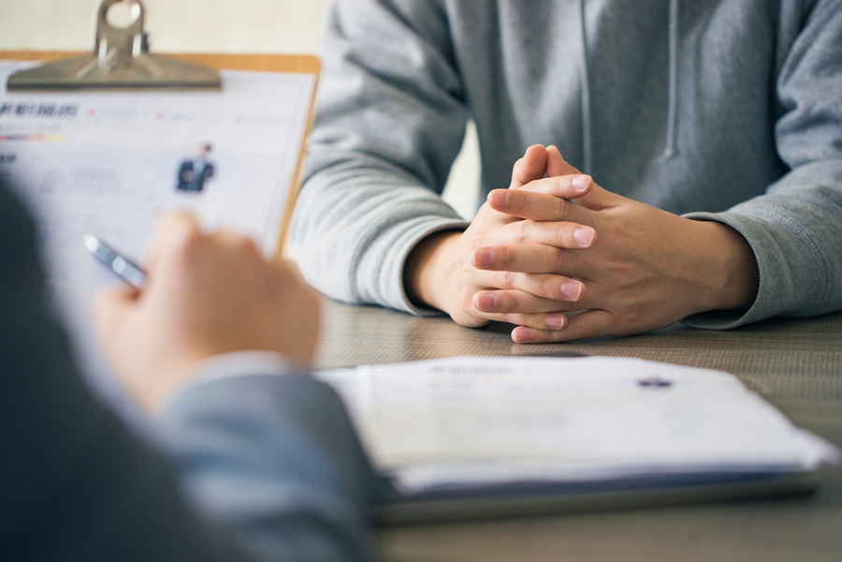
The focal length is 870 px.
The camera is separated from the stack of paper at pixel <564, 424> by 43 cm.
The pen at pixel <115, 261> measures 1 cm across.
Seen from the camera, the pen at pixel <115, 261> lies at a depth of 46 cm.
